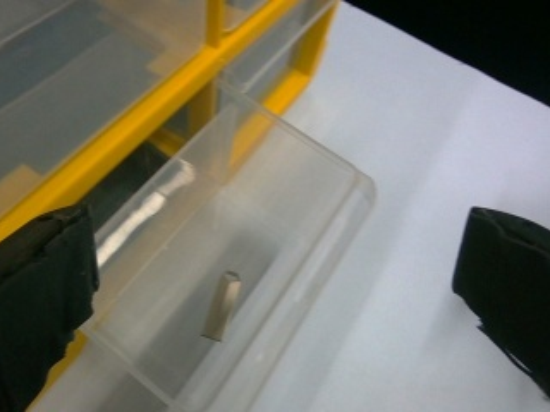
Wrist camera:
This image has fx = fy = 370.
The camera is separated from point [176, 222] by 0.216 m.
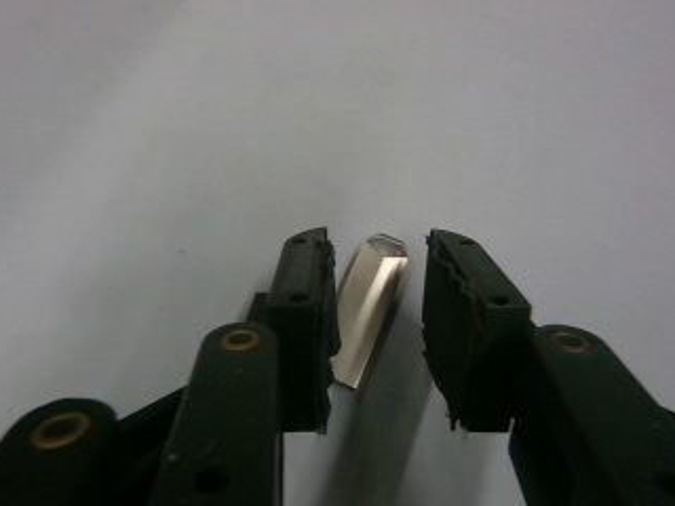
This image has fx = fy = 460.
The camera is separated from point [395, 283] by 0.113 m.
